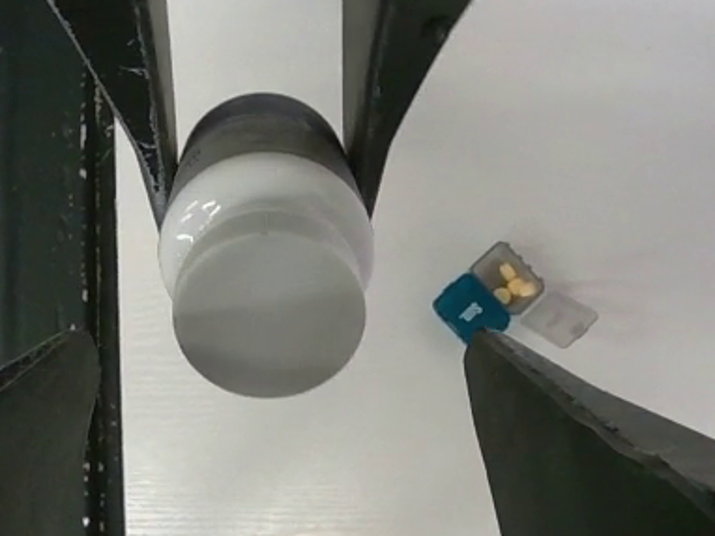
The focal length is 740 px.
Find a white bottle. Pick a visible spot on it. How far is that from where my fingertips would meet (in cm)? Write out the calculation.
Where the fingertips would meet: pixel (279, 346), depth ≈ 14.9 cm
White bottle: pixel (266, 231), depth ≈ 14.2 cm
Ahead = object depth - fingertip depth = 14.2 - 14.9 = -0.7 cm
Right of the fingertips ≈ -0.2 cm
Down from the fingertips ≈ -2.3 cm
Distance = √(ahead² + right² + down²) = √((-0.7)² + (-0.2)² + (-2.3)²) = 2.4 cm
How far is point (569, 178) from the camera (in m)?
0.450
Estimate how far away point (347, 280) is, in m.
0.146
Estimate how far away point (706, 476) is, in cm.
7.5
